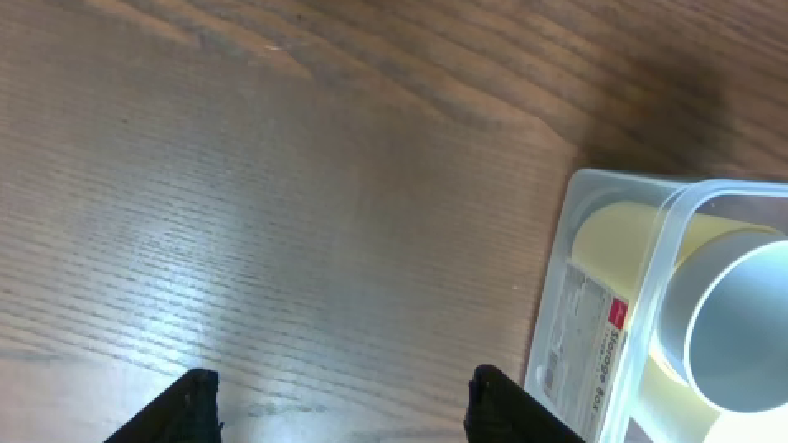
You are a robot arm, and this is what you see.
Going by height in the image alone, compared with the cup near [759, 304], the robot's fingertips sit lower.
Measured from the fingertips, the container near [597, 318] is 8.1 inches away.
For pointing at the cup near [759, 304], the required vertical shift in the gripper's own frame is down.
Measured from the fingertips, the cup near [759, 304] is 9.3 inches away.
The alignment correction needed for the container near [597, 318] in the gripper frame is 5.0 inches right and 3.5 inches down.
